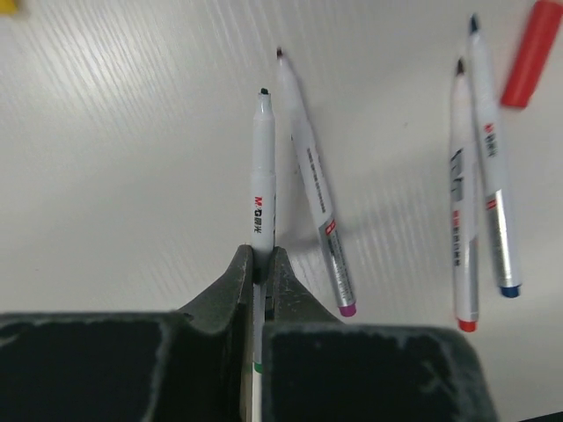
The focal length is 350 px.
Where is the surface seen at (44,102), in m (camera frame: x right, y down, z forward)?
(-0.108, -0.051, 0.155)

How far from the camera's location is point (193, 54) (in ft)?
0.490

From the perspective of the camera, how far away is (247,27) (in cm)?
14.6

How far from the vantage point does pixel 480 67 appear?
5.76 inches

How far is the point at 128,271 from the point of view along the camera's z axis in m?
0.179

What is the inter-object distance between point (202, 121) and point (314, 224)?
0.236 ft

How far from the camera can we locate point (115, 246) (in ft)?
0.574

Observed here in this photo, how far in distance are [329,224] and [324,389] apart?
0.137 m

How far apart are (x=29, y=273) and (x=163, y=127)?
0.108m

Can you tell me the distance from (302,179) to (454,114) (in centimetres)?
7.5

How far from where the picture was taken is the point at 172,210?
0.169 m

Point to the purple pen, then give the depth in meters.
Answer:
(315, 193), 0.161 meters

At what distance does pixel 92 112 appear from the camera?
15.6 cm

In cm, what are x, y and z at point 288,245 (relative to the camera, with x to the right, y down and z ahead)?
(0.4, 1.6, 17.4)

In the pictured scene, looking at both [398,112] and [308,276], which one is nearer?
[398,112]

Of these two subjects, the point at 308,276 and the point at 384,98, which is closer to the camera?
the point at 384,98

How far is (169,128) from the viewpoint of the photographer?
0.158 m

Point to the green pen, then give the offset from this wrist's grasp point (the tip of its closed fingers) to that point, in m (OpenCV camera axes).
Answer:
(262, 168), offset (-0.008, -0.035, -0.022)
